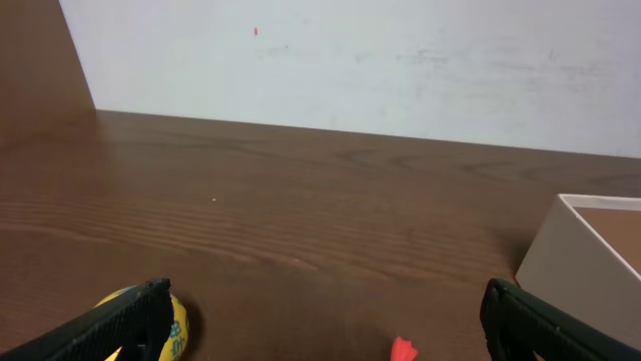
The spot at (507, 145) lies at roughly 58.2 cm from the camera.
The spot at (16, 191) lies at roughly 40.9 cm from the camera.
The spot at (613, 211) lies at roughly 26.8 cm from the camera.
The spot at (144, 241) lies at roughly 34.2 cm from the camera.
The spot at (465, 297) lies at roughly 30.1 cm from the camera.
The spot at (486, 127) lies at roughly 57.0 cm from the camera.
